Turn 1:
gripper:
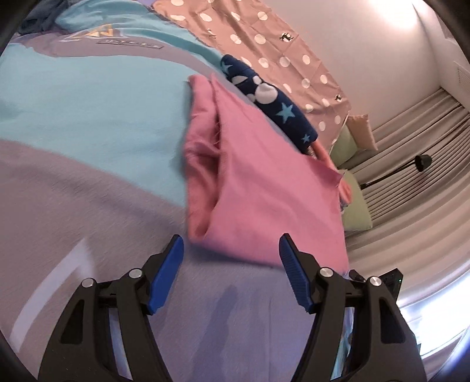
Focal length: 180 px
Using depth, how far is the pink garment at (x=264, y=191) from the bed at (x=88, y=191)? ~161mm
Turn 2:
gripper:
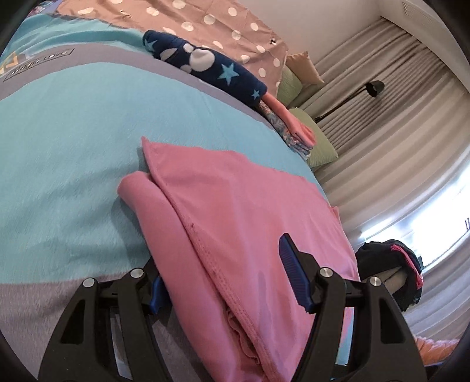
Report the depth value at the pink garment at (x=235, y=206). ~146mm
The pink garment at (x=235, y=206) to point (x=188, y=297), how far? ~86mm
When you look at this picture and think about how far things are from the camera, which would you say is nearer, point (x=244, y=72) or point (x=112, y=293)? point (x=112, y=293)
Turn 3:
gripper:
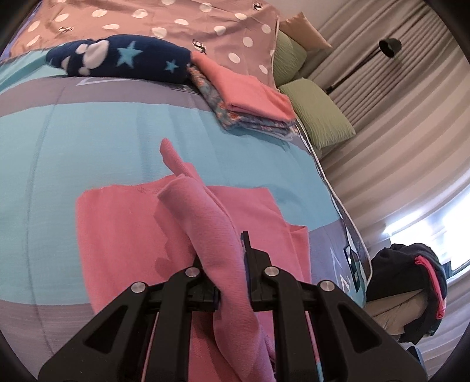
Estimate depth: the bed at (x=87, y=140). ~150mm
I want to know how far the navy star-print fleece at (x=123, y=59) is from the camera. ~219mm
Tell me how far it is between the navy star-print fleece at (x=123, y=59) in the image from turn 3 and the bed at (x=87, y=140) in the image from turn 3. ~202mm
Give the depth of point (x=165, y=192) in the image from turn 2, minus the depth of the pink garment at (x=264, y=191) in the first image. -89mm
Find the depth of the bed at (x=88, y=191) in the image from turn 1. ~85mm
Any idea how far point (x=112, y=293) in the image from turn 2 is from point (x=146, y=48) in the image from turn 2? ~441mm
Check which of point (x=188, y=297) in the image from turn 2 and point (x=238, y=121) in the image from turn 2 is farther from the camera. point (x=238, y=121) in the image from turn 2
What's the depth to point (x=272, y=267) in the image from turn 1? ~160mm
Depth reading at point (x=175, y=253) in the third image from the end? ~96mm
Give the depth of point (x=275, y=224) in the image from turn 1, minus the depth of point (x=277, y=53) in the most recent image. -692mm
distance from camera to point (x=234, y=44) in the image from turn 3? ~688mm
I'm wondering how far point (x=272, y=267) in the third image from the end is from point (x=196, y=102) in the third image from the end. ~191mm
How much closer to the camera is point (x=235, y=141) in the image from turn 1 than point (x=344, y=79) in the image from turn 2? 954mm
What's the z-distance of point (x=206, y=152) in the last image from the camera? ~238mm
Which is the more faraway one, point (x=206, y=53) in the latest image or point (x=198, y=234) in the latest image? point (x=206, y=53) in the latest image
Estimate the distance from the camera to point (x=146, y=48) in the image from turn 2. ~269mm
